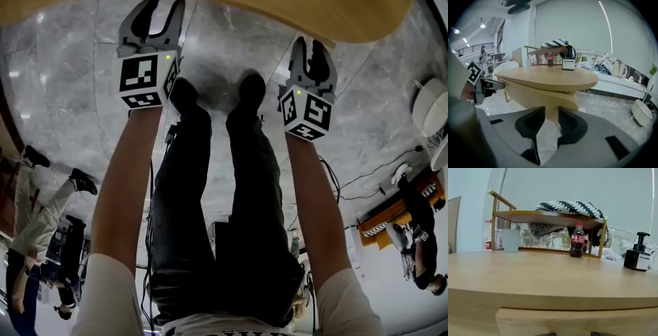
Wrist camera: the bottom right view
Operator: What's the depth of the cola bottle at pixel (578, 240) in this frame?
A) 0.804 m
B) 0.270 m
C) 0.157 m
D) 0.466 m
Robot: D
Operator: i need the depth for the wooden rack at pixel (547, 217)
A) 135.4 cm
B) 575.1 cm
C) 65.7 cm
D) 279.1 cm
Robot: C
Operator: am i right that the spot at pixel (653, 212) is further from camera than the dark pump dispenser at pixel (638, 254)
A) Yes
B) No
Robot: A
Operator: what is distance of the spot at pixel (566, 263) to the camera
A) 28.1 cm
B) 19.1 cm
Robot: A
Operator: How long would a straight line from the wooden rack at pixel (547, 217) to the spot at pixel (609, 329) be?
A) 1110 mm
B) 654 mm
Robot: B
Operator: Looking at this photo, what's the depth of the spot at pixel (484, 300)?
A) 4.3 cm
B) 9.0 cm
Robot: B
